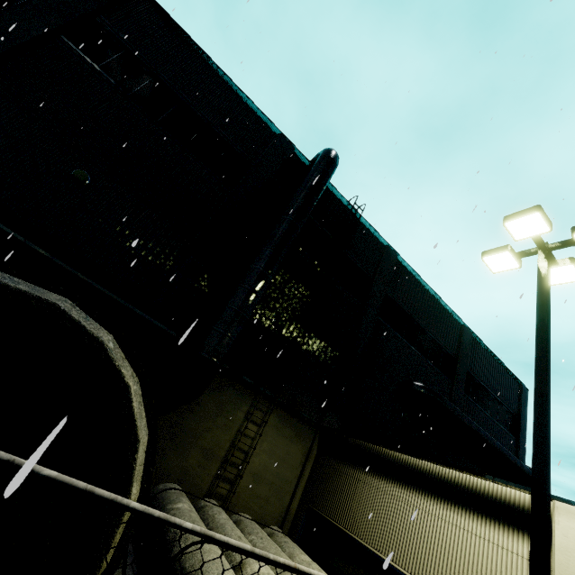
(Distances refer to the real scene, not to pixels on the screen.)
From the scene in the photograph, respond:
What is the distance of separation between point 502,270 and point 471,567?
6.72m

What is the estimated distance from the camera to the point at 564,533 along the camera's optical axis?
515 centimetres

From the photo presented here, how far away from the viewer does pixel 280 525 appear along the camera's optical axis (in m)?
9.86

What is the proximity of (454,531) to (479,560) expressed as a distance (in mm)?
617

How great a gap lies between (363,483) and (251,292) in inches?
267

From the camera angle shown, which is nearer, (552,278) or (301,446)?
(552,278)

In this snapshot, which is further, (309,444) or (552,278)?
(309,444)

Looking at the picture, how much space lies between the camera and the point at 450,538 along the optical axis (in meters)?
6.47

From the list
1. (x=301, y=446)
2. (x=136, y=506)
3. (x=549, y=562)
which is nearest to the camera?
(x=136, y=506)

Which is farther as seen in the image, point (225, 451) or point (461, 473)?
point (225, 451)

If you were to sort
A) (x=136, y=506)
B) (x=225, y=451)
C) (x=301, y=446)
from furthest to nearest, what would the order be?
1. (x=301, y=446)
2. (x=225, y=451)
3. (x=136, y=506)

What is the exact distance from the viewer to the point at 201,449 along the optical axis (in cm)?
903

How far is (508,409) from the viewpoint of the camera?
19.9 meters

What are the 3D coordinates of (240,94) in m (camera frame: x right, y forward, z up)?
(-2.06, 12.56, 8.44)

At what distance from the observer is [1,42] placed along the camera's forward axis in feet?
26.8

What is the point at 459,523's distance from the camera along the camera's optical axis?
21.4 ft

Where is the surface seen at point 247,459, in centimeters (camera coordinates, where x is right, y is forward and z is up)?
(-135, 973, -577)

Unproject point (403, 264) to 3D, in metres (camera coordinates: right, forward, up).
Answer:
(6.67, 16.61, 1.35)

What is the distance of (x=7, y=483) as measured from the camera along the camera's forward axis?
10.9 feet

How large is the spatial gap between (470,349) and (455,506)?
14354 mm

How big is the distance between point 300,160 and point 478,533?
1414 centimetres

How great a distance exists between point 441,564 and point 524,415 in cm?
1978

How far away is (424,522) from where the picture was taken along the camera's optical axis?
703 centimetres
